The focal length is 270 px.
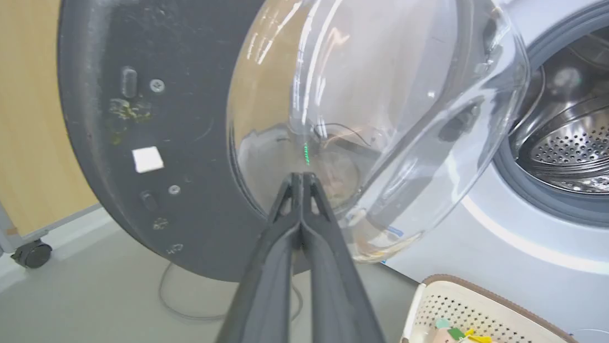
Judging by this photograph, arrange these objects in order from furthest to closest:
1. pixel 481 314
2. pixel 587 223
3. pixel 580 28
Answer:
pixel 481 314, pixel 587 223, pixel 580 28

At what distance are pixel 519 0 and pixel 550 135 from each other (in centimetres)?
50.3

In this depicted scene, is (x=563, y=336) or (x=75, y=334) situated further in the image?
(x=75, y=334)

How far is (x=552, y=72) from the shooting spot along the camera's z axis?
2.079 feet

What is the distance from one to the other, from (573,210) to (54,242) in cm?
115.9

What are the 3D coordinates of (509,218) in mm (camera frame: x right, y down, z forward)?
(373, 87, 484)

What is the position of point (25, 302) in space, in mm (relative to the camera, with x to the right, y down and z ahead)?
(-611, 288, 566)

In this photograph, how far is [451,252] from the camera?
560 millimetres

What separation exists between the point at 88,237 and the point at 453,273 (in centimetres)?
93.4

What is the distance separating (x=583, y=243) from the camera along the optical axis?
435 mm

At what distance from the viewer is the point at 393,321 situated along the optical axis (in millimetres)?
581

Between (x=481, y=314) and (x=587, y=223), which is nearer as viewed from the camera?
(x=587, y=223)

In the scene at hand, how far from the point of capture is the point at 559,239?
45.3 cm

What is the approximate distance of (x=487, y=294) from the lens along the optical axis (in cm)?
49.7

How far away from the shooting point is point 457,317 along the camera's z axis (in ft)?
1.760

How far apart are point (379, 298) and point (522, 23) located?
591 millimetres

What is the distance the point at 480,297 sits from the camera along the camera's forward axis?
50.2 centimetres

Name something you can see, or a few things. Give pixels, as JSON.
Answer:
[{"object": "washing machine door", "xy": [186, 138]}]
